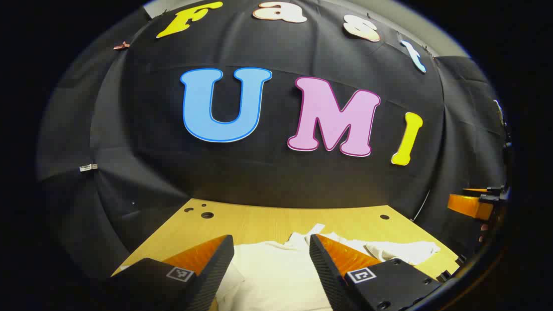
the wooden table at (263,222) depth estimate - 56.5 centimeters
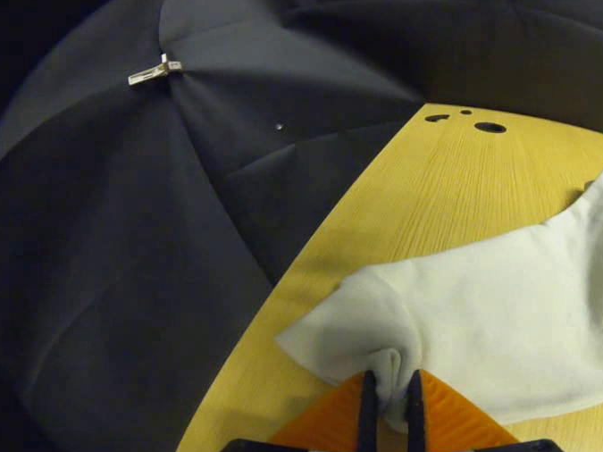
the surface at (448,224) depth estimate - 22.6 centimeters
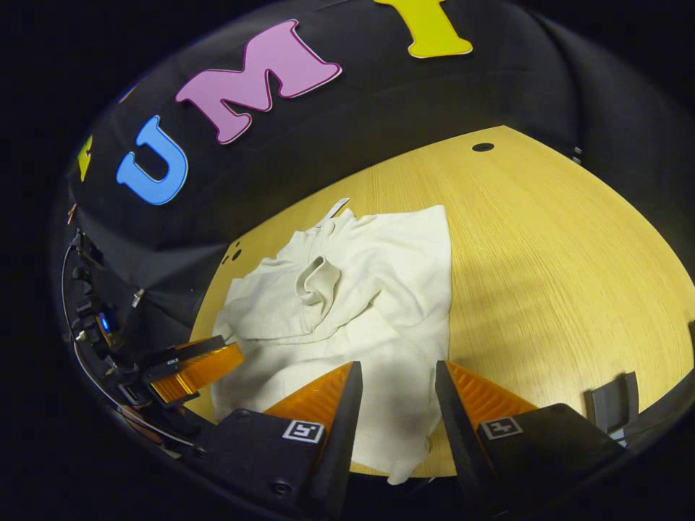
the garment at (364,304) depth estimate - 29.6 centimeters
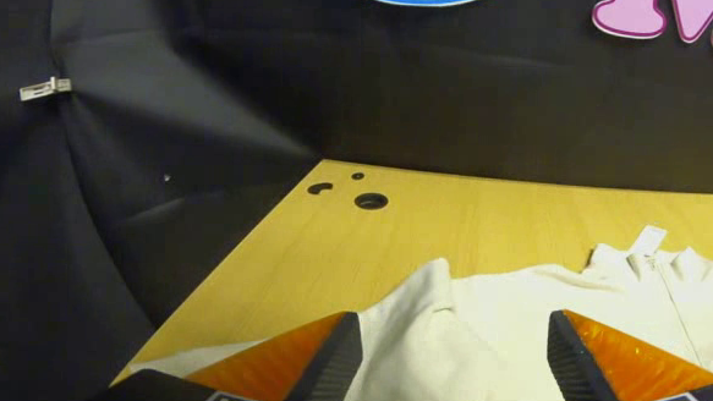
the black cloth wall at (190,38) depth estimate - 61.5 centimeters
